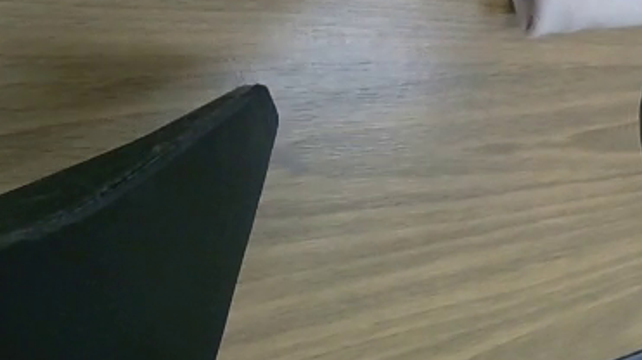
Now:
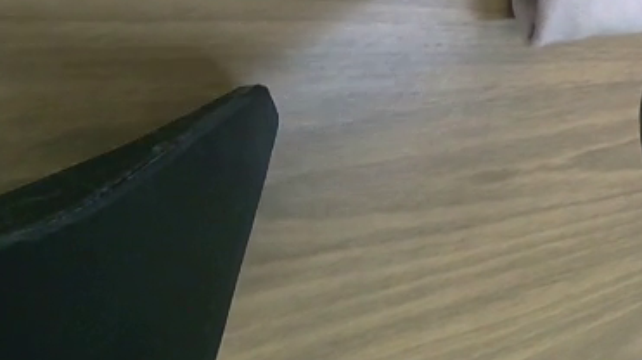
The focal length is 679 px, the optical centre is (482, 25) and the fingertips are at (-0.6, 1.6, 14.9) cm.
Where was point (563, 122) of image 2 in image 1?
[562, 101]
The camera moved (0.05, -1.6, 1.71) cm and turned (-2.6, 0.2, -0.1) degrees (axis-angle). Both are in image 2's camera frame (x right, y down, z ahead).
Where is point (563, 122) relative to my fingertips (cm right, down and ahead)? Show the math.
Same point in image 1: (562, 101)
Lens distortion: small
Without the rotation = (562, 101) rotated by (2.6, -0.2, 0.1) degrees = (559, 70)
Disparity in y = 70 - 122 = -52 px
Pixels from centre = 70 - 25 = 45 px
Depth = (focal length * move down - pixels from centre * move ahead) / disparity = (679 * (-1.6) - 45 * 1.71) / (-52) = (-1086.4 - 76.95) / (-52) = -1163.35 / (-52) = 22.4 cm
Right of the camera = (x - centre x) * depth / focal length = (563 - 482) * 22.4 / 679 = 2.7 cm
Down from the camera = (y - centre y) * depth / focal length = (122 - 25) * 22.4 / 679 = 3.2 cm
Offset = (right, down, depth) - fingertips = (2.7, 3.2, 22.4) - (-0.6, 1.6, 14.9) = (3.3, 1.6, 7.5) cm
If I closed now, would that point be between the fingertips? no
